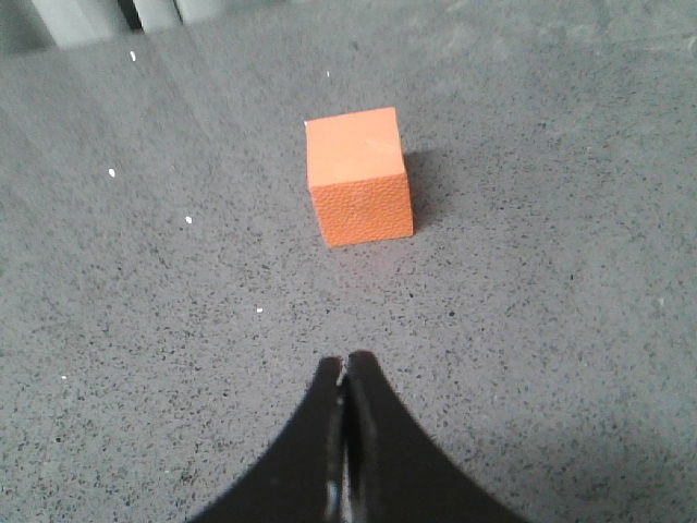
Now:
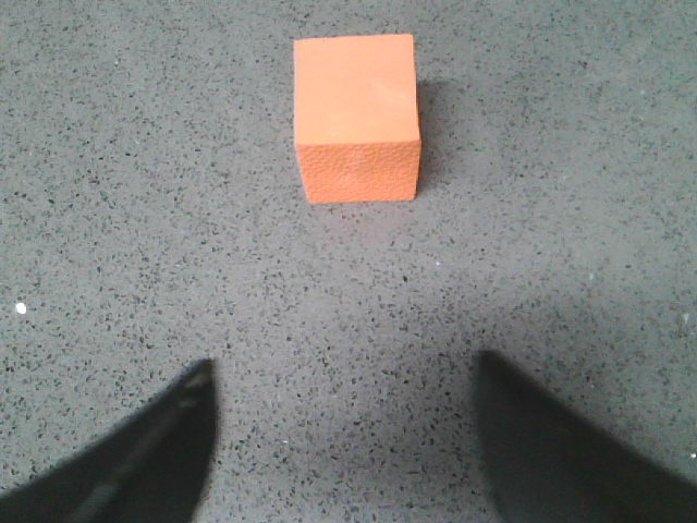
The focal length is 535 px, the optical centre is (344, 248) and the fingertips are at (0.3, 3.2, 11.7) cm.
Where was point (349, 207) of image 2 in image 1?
[360, 246]
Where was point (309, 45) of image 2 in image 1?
[318, 122]
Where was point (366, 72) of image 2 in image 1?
[361, 135]
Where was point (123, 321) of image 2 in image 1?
[176, 352]
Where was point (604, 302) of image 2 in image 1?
[586, 295]
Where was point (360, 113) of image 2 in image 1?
[359, 161]
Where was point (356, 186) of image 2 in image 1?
[363, 225]
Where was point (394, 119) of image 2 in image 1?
[384, 161]
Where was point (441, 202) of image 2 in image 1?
[436, 234]
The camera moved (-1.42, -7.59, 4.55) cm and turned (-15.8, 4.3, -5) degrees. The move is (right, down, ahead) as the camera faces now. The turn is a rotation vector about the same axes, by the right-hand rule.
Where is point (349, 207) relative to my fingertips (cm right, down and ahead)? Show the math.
In image 1: (360, 246)
Lens distortion: small
Without the rotation = (360, 246) rotated by (15.8, -4.3, 5) degrees = (326, 94)
Shift in y = 94 − 207 = -113 px
Pixels from centre = 94 − 248 = -154 px
Depth = (focal length × move down − pixels from centre × move ahead) / shift = (535 × (-7.59) − (-154) × 4.55) / (-113) = (-4060.65 − (-700.7)) / (-113) = -3359.95 / (-113) = 29.7 cm
Right of the camera = (x − centre x) × depth / focal length = (349 − 344) × 29.7 / 535 = 0.3 cm
Down from the camera = (y − centre y) × depth / focal length = (207 − 248) × 29.7 / 535 = -2.3 cm
From the fingertips = (right, down, depth) − fingertips = (0.3, -2.3, 29.7) − (0.3, 3.2, 11.7) = (0.0, -5.5, 18.0) cm
Between the fingers? no
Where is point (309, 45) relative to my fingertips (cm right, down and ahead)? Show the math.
In image 1: (318, 122)
Lens distortion: small
Without the rotation = (318, 122) rotated by (15.8, -4.3, 5) degrees = (291, -54)
Shift in y = -54 − 45 = -99 px
Pixels from centre = -54 − 248 = -302 px
Depth = (focal length × move down − pixels from centre × move ahead) / shift = (535 × (-7.59) − (-302) × 4.55) / (-99) = (-4060.65 − (-1374.1)) / (-99) = -2686.55 / (-99) = 27.1 cm
Right of the camera = (x − centre x) × depth / focal length = (309 − 344) × 27.1 / 535 = -1.8 cm
Down from the camera = (y − centre y) × depth / focal length = (45 − 248) × 27.1 / 535 = -10.3 cm
From the fingertips = (right, down, depth) − fingertips = (-1.8, -10.3, 27.1) − (0.3, 3.2, 11.7) = (-2.1, -13.5, 15.4) cm
Between the fingers? no
